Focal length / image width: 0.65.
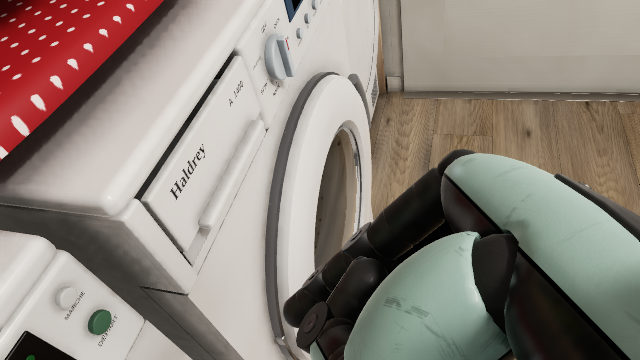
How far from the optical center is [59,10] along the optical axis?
0.373m

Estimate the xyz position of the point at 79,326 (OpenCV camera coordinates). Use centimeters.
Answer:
(-16.9, 10.3, 29.8)

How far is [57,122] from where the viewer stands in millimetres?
357

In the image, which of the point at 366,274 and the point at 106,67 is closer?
the point at 366,274

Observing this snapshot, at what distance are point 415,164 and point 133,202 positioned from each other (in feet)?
3.862

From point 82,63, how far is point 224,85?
0.387 ft

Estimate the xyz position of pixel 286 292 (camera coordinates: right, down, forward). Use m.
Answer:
(-0.043, 0.143, 0.538)

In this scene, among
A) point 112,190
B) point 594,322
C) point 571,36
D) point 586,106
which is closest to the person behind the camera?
point 594,322

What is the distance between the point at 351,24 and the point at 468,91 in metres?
0.709

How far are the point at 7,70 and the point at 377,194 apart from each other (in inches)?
43.74

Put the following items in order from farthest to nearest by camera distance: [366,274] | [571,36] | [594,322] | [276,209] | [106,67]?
[571,36] → [276,209] → [106,67] → [366,274] → [594,322]

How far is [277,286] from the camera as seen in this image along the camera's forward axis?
1.760ft

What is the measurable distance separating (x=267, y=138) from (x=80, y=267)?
10.46 inches

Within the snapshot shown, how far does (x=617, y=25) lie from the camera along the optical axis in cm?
126.0

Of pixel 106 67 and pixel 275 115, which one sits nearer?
pixel 106 67

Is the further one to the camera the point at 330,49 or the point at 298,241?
the point at 330,49

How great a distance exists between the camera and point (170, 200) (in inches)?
13.23

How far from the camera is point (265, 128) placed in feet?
1.661

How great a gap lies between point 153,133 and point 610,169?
1338mm

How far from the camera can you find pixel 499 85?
1510mm

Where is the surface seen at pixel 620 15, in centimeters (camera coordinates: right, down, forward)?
(87.7, -48.0, 123.7)

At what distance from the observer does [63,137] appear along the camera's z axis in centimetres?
34.0

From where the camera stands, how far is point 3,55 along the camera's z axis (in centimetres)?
33.0
